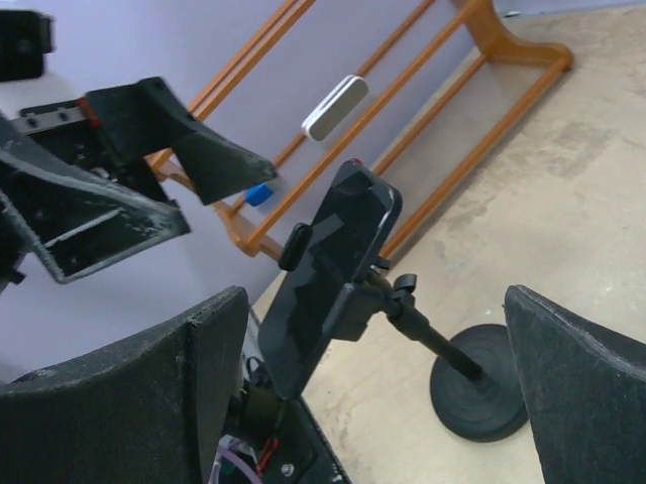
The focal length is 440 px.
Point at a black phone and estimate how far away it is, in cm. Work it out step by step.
Pixel: (358, 211)
Opposite edges: (271, 379), (377, 176)
Size in pixels = √((377 − 271)² + (379 − 176)²) = 229 px
Actual size ≈ 14.5 cm
Depth = focal length × actual size / size in pixels = 440 × 14.5 / 229 = 27.9 cm
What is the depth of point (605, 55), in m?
0.579
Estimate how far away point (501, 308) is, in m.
0.458
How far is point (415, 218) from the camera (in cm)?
59.1
